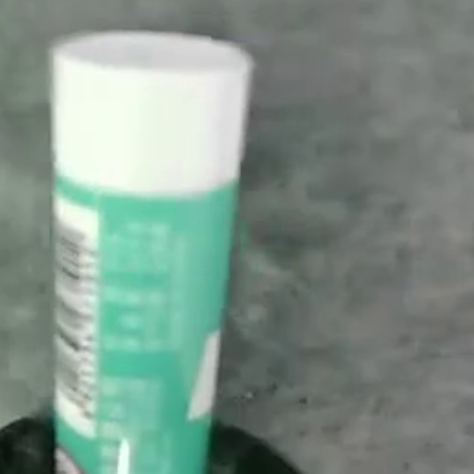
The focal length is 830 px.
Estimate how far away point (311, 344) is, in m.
0.115
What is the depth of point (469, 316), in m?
0.111
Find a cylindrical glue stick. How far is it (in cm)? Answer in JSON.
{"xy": [149, 105], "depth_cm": 8.4}
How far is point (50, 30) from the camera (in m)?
0.096
